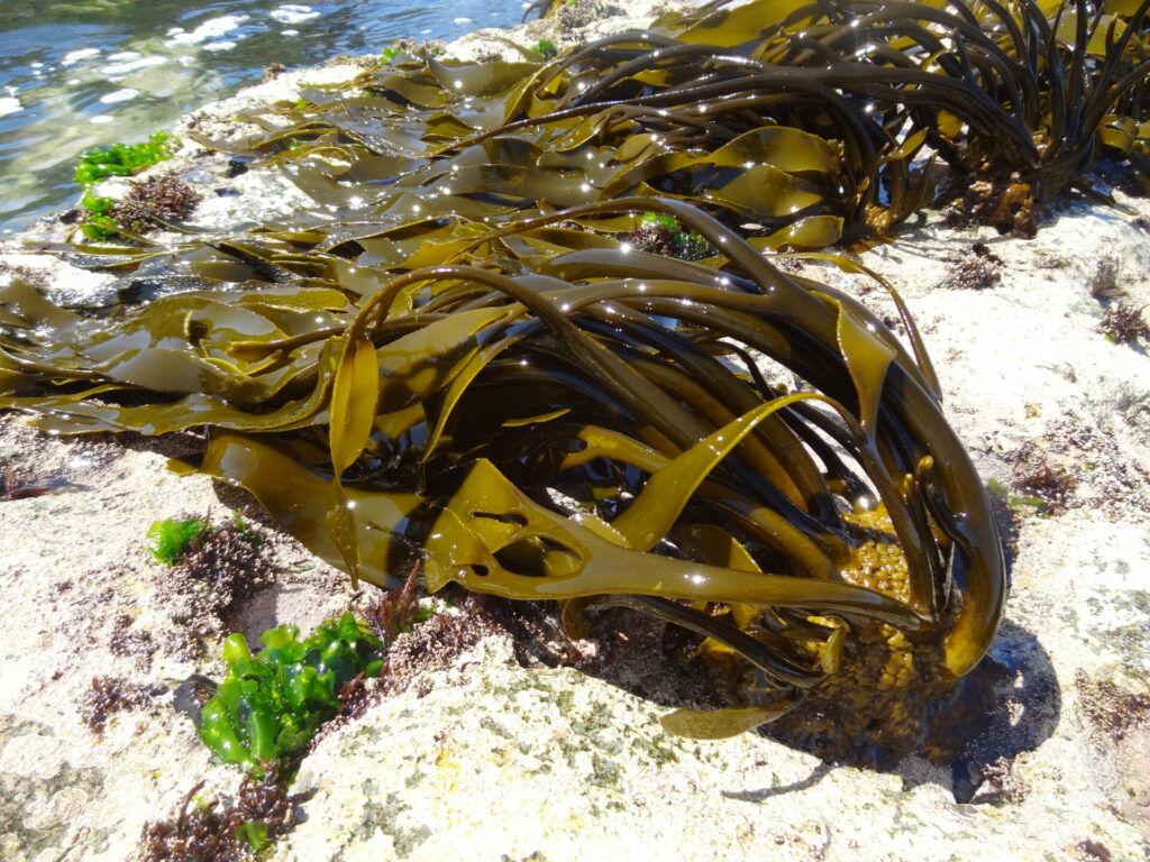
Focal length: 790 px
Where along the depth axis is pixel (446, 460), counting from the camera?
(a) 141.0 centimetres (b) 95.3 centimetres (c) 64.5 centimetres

(c)

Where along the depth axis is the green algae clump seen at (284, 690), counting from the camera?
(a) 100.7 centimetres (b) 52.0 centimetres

(b)

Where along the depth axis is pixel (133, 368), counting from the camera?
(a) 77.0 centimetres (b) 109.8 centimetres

(a)

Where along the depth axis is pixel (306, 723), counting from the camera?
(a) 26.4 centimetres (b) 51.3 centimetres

(b)

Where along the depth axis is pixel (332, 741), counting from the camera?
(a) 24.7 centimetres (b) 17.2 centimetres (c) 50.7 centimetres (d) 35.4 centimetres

(c)

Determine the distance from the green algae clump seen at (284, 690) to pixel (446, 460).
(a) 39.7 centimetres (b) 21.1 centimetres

(b)

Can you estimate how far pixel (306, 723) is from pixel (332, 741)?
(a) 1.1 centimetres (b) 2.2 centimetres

(b)

